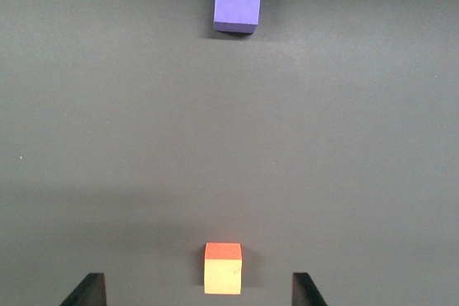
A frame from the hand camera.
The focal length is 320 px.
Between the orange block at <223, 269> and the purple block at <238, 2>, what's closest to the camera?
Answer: purple block
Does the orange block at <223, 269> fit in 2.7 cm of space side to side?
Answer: no
